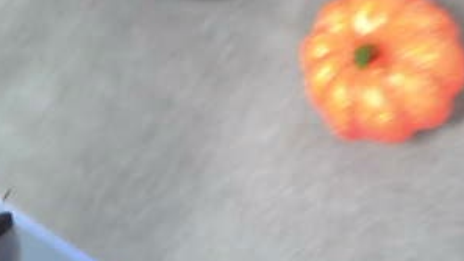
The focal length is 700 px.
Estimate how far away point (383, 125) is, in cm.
33.9
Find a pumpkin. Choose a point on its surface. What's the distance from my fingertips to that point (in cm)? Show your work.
Where the fingertips would meet: at (266, 232), depth: about 13.4 cm
Pumpkin: at (385, 60), depth: about 33.6 cm
Forward = object depth - fingertip depth = 33.6 - 13.4 = 20.2 cm
Right of the fingertips: about 5.7 cm
Down from the fingertips: about -4.3 cm
Distance = sqrt(forward^2 + right^2 + down^2) = sqrt(20.2^2 + 5.7^2 + (-4.3)^2) = 21.4 cm
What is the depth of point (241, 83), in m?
0.417
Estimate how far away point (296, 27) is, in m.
0.417
